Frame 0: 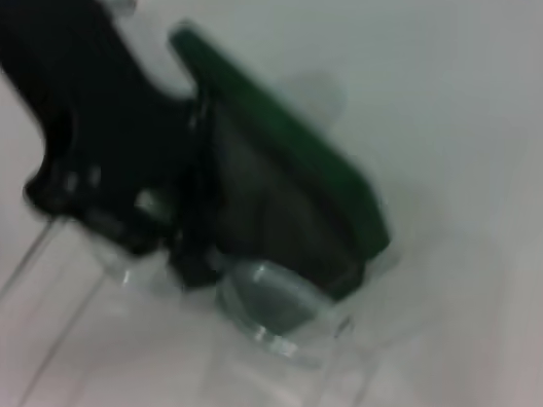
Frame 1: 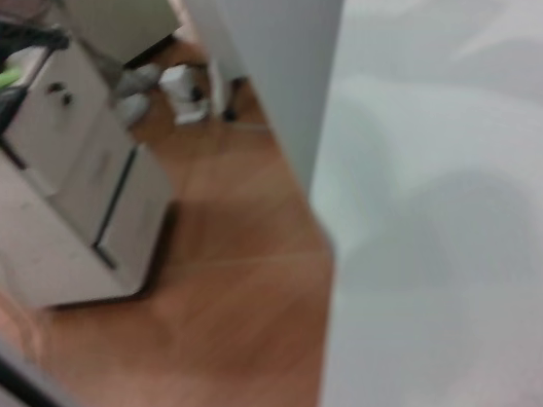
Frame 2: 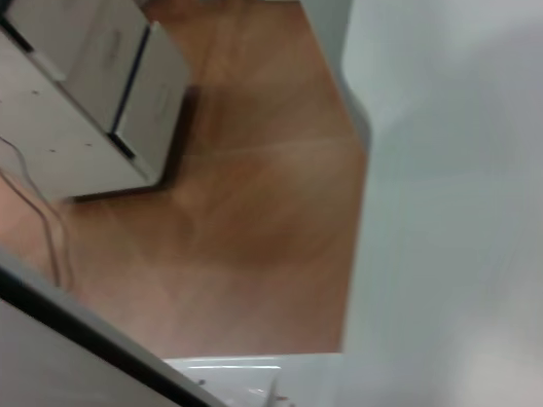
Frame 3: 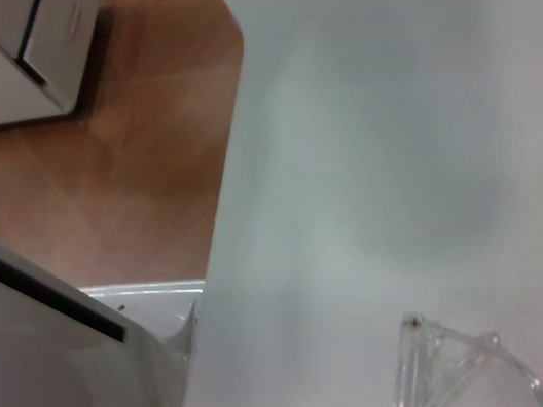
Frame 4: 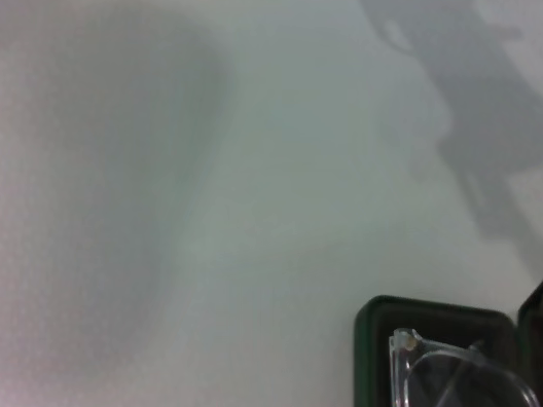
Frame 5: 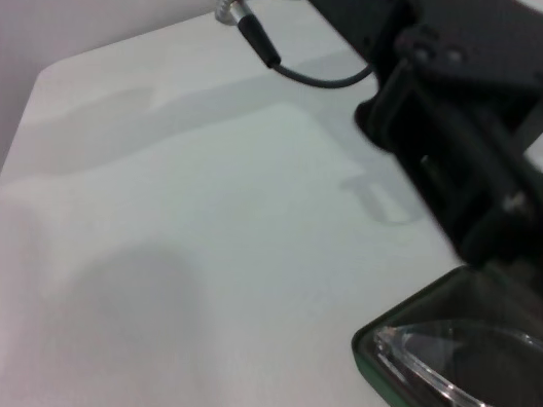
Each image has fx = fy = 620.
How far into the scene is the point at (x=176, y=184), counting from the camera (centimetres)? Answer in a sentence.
The point at (x=176, y=184) sits about 40.3 cm away.
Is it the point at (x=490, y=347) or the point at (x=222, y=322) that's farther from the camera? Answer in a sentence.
That's the point at (x=222, y=322).
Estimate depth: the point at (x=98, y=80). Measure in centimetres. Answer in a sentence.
The camera is 57.5 cm from the point at (x=98, y=80).
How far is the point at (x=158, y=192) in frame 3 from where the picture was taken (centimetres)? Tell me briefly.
Looks like 113.6 cm.
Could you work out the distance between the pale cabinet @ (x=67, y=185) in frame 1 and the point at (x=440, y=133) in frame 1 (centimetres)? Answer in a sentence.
That's roughly 92.5 cm.
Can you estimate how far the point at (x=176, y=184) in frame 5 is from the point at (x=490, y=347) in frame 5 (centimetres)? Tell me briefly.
Just about 23.5 cm.
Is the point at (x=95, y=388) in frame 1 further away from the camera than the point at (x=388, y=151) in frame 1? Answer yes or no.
yes
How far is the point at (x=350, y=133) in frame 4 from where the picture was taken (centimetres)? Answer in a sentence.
I'd estimate 30.1 cm.
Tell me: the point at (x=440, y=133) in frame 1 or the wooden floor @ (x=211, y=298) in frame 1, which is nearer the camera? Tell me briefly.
The point at (x=440, y=133) in frame 1, I think.
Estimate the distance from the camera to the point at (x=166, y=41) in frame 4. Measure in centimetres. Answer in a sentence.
That's 29.8 cm.
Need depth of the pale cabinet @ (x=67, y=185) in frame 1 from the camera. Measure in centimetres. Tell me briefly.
120.8 cm.
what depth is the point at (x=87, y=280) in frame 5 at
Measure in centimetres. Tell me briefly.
34.5 cm, roughly.
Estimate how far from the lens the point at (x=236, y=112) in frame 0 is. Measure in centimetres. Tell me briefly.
31.0 cm, roughly.
